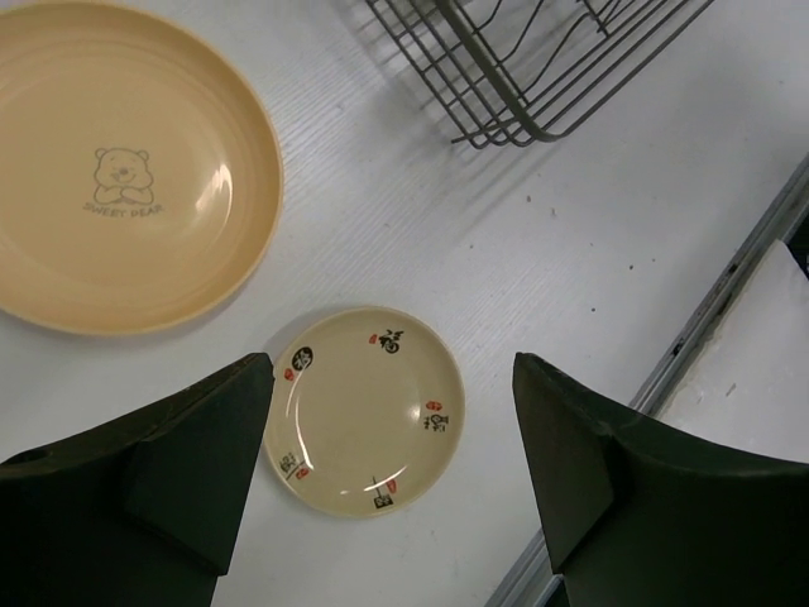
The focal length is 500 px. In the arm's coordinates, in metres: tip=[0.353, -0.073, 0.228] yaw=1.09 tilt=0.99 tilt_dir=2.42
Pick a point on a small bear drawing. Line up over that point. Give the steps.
Small bear drawing: pixel (124, 180)
Where the gripper would land: (300, 349)
Gap right in the image: about -0.112 m
Gap up in the image: about 0.109 m
Image right, in the arm's axes = (cos(yaw), sin(yaw)) = (cos(1.09), sin(1.09)) = (0.462, 0.887)
Image up, in the arm's axes = (-sin(yaw), cos(yaw)) = (-0.887, 0.462)
Move = gap right * image right + gap up * image up = -0.112 * (0.462, 0.887) + 0.109 * (-0.887, 0.462) = (-0.148, -0.049) m
Goal = tip + move = (0.353, -0.073) + (-0.148, -0.049) = (0.205, -0.122) m
Length of the move = sqrt((-0.148)^2 + (-0.049)^2) = 0.156 m
Lined up before the move (within 0.02 m)? 0.156 >= 0.02, so no
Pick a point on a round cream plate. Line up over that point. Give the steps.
Round cream plate: pixel (367, 423)
Where the gripper would land: (300, 349)
Gap right in the image: about 0.051 m
Gap up in the image: about -0.056 m
Image right, in the arm's axes = (cos(yaw), sin(yaw)) = (cos(1.09), sin(1.09)) = (0.462, 0.887)
Image up, in the arm's axes = (-sin(yaw), cos(yaw)) = (-0.887, 0.462)
Move = gap right * image right + gap up * image up = 0.051 * (0.462, 0.887) + (-0.056) * (-0.887, 0.462) = (0.073, 0.019) m
Goal = tip + move = (0.353, -0.073) + (0.073, 0.019) = (0.426, -0.054) m
Length of the move = sqrt(0.073^2 + 0.019^2) = 0.075 m
Lined up before the move (within 0.02 m)? 0.075 >= 0.02, so no
